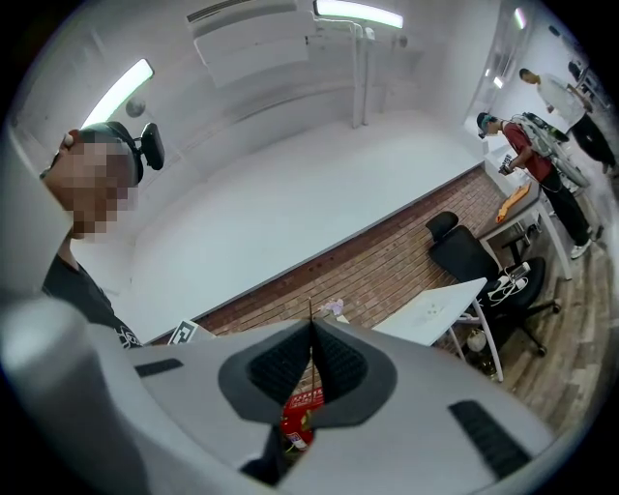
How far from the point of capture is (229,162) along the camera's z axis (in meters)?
1.753

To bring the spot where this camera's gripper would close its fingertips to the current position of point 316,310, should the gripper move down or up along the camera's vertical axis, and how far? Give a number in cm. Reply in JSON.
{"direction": "down", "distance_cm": 44.4}

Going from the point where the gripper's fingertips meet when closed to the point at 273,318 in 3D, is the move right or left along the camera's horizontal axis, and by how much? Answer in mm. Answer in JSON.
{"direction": "left", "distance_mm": 308}

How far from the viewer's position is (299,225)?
1.227m

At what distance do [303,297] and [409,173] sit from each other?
66.03 inches

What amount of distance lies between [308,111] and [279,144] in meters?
0.651

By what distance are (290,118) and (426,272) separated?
2452mm

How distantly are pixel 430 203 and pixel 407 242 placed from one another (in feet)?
2.091

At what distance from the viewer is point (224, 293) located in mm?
1083

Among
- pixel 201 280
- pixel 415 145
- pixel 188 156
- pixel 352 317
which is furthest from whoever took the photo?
pixel 415 145

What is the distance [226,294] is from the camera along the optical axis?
1.077 m

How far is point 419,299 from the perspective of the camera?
927 millimetres

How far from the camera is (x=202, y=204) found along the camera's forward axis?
1524mm

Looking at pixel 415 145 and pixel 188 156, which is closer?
pixel 188 156

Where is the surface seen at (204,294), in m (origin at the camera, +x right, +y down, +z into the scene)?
(-0.952, 0.416, 1.097)

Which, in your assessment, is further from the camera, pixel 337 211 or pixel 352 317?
pixel 337 211

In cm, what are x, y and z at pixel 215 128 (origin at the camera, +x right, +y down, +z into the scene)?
(-118.8, -147.4, 130.2)

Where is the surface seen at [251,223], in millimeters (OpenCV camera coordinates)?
(-559, -223, 1301)

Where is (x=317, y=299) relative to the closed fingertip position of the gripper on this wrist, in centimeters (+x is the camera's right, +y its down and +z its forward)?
(5.5, 36.1, 102.5)

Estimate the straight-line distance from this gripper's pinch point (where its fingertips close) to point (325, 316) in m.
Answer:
0.967

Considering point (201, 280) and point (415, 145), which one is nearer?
point (201, 280)

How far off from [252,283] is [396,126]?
2954 millimetres

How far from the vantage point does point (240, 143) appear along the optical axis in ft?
5.300

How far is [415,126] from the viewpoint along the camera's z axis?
1741 mm

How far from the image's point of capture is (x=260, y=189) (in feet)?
4.803

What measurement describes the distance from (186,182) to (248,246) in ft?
5.186

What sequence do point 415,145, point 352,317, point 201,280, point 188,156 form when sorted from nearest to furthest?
point 352,317 → point 201,280 → point 188,156 → point 415,145
